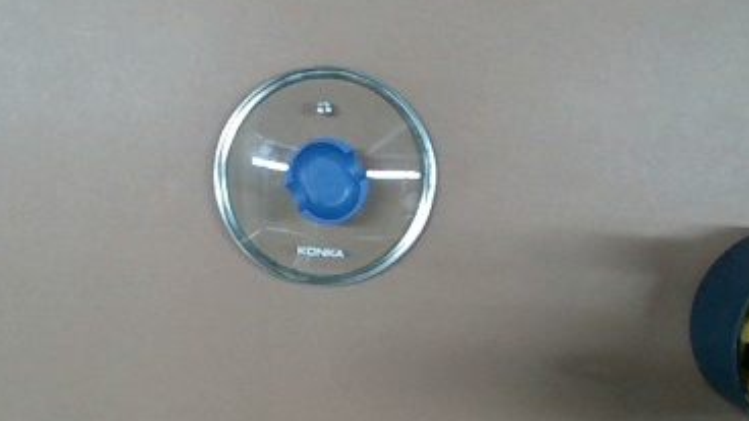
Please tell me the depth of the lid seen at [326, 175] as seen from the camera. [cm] approx. 57 centimeters
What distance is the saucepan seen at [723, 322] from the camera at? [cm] approx. 60 centimeters
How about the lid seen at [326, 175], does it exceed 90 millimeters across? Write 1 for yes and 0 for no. 1
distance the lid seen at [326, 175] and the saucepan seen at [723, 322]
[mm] approx. 322 millimeters
